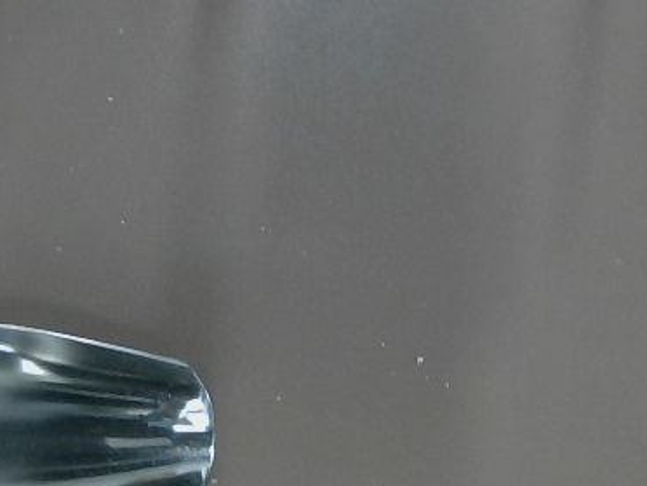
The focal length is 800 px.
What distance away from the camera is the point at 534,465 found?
1.266ft

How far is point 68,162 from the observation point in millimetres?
402

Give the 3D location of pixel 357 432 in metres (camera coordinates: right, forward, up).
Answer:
(0.016, 0.383, -0.091)

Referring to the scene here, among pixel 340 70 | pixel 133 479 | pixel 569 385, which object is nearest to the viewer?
pixel 133 479

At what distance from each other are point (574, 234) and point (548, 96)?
0.239 ft

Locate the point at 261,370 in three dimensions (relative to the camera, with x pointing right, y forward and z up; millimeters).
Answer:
(-30, 387, -62)

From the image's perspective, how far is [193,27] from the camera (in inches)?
16.58

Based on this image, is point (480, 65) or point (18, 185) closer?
point (18, 185)

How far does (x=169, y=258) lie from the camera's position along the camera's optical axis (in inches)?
15.54

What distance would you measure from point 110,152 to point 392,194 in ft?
0.472

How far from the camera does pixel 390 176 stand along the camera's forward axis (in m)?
0.412

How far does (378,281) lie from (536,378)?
0.090 meters

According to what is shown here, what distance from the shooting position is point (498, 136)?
420mm

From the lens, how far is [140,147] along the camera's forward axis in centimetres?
40.6

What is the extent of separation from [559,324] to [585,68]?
0.135m

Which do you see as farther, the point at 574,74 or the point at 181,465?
the point at 574,74

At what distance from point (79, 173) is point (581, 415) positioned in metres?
0.274

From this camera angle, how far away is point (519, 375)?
395 mm

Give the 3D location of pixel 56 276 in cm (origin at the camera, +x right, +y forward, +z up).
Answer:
(-13.2, 38.9, -1.6)

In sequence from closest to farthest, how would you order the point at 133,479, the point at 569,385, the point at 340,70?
the point at 133,479
the point at 569,385
the point at 340,70

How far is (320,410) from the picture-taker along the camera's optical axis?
385mm

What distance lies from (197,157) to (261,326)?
0.301 feet

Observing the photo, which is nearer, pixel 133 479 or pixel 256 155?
pixel 133 479
